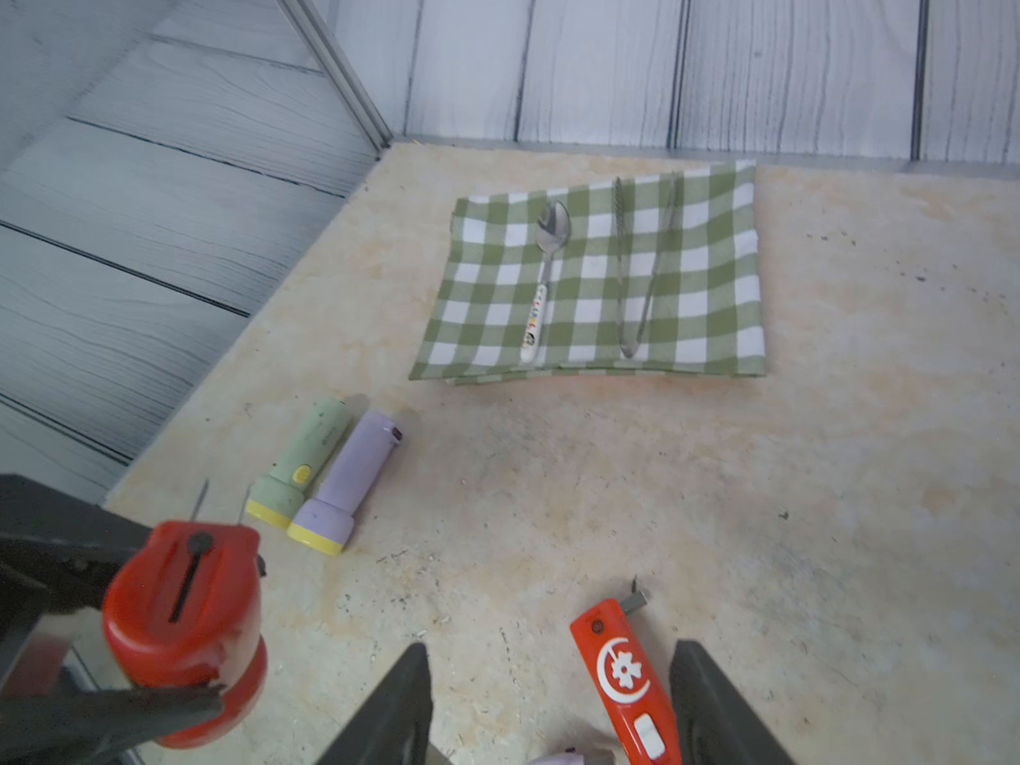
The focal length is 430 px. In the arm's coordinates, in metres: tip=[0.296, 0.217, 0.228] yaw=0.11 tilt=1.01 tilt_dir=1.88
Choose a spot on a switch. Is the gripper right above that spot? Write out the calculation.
Switch: pixel (641, 723)
Spot straight below the gripper: (651, 664)
Gap right in the image ≈ -0.007 m
Gap up in the image ≈ -0.026 m
Image right, in the arm's axes = (cos(yaw), sin(yaw)) = (cos(0.11), sin(0.11)) = (0.994, 0.110)
Image up, in the arm's axes = (-sin(yaw), cos(yaw)) = (-0.110, 0.994)
Move = gap right * image right + gap up * image up = -0.007 * (0.994, 0.110) + (-0.026) * (-0.110, 0.994) = (-0.004, -0.027) m
New position = tip + move = (0.296, 0.217) + (-0.004, -0.027) = (0.292, 0.190) m
Length of the move = sqrt((-0.004)^2 + (-0.027)^2) = 0.027 m
Lined up (within 0.02 m)? 0.027 >= 0.02, so no
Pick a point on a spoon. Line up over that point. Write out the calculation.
Spoon: pixel (552, 223)
Spot straight below the gripper: (651, 664)
Gap right in the image ≈ -0.061 m
Gap up in the image ≈ 0.359 m
Image right, in the arm's axes = (cos(yaw), sin(yaw)) = (cos(0.11), sin(0.11)) = (0.994, 0.110)
Image up, in the arm's axes = (-sin(yaw), cos(yaw)) = (-0.110, 0.994)
Move = gap right * image right + gap up * image up = -0.061 * (0.994, 0.110) + 0.359 * (-0.110, 0.994) = (-0.100, 0.350) m
New position = tip + move = (0.296, 0.217) + (-0.100, 0.350) = (0.196, 0.567) m
Length of the move = sqrt((-0.100)^2 + 0.350^2) = 0.364 m
Lined up already (within 0.02 m)? 0.364 >= 0.02, so no
